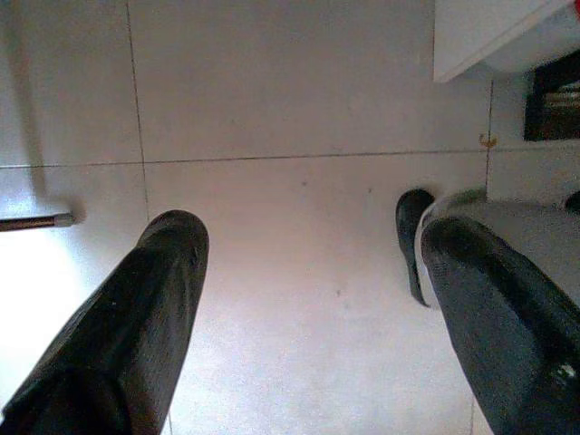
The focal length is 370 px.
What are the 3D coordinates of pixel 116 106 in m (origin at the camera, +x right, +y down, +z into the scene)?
(-0.300, -0.185, 0.623)

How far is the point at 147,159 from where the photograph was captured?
2.074ft

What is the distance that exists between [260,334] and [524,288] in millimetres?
642

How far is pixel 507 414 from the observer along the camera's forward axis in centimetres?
7.1

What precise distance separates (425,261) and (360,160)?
1.697ft

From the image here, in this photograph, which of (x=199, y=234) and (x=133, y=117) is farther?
(x=133, y=117)

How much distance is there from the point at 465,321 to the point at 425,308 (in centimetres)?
59.6

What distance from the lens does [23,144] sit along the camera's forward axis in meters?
0.647

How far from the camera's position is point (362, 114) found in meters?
0.595

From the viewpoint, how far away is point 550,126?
21.69 inches

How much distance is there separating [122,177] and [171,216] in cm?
60.9

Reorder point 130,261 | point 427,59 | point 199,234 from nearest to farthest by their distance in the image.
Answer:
point 130,261 → point 199,234 → point 427,59

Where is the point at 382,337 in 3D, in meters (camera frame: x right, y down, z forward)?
(0.156, 0.214, 0.648)

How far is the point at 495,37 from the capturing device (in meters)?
0.385

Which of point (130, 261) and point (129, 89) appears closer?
point (130, 261)

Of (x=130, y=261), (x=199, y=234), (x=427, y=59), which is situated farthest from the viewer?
(x=427, y=59)

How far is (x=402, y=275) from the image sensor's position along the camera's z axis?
2.076 ft

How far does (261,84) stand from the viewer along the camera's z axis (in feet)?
1.968

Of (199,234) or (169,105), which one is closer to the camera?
(199,234)

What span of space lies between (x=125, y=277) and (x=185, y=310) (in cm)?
1.9

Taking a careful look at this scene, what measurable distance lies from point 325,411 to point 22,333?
0.602 metres

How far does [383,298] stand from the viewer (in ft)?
2.097

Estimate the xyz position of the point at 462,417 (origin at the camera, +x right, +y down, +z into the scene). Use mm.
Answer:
(301, 360, 655)
